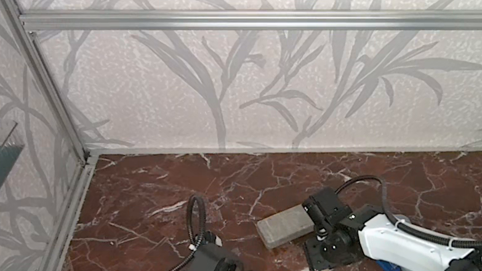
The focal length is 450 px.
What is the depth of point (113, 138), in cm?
124.5
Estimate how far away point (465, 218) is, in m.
1.11
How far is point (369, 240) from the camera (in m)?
0.69
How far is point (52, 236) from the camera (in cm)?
112.6
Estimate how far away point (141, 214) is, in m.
1.11
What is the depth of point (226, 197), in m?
1.14
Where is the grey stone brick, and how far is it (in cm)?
(295, 222), 105.4 cm
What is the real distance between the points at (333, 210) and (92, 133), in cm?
76.7
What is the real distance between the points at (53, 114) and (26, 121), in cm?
10.6
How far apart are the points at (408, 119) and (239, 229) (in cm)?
54.2
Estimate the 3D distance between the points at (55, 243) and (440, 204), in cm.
96.0
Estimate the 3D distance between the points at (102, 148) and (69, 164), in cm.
9.8
